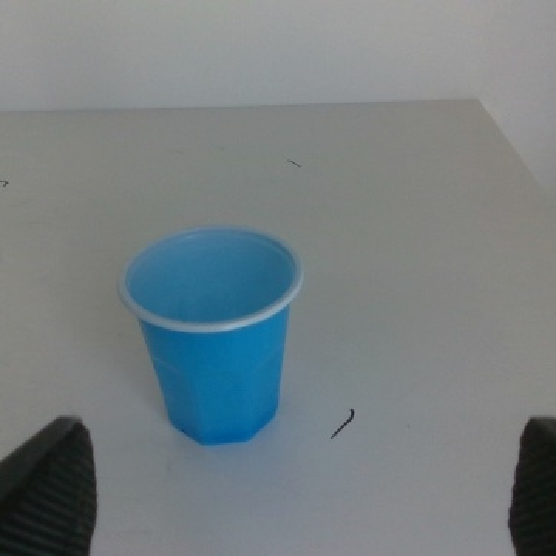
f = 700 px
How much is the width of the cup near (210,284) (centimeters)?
Roughly 6.1 cm.

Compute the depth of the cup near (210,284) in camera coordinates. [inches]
Roughly 12.5 in.

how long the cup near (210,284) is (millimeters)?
Roughly 91 mm.

